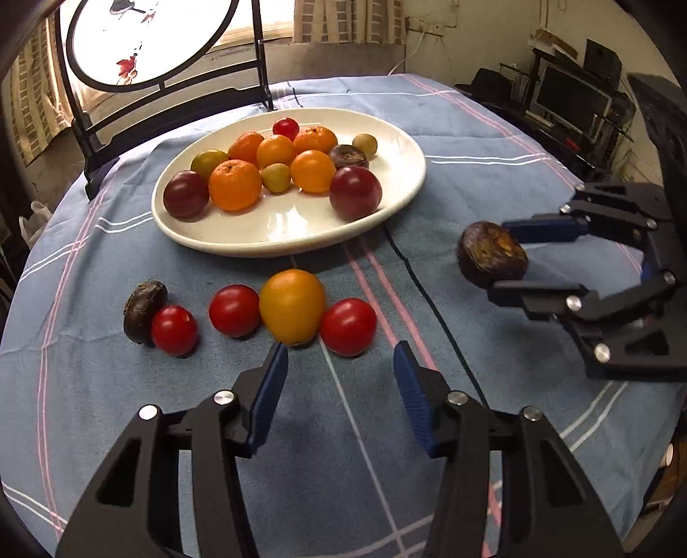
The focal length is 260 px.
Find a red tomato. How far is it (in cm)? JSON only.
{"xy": [348, 327], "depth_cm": 12.4}
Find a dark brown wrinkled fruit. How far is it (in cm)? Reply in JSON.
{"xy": [491, 253], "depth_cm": 12.0}
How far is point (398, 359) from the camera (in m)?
0.113
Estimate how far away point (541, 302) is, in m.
0.097
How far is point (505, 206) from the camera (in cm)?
22.2
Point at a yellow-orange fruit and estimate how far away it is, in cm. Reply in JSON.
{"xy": [293, 312], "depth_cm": 12.8}
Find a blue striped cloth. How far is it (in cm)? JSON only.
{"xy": [472, 141], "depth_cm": 31.2}
